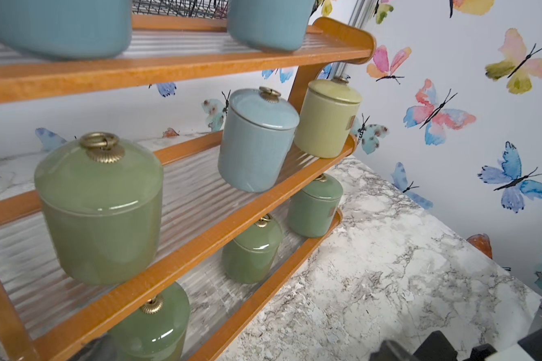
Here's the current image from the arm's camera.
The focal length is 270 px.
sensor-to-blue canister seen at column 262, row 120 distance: 272 millimetres
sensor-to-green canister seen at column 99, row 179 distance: 163 millimetres
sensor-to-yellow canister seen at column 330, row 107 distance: 372 millimetres
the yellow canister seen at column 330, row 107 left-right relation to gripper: right
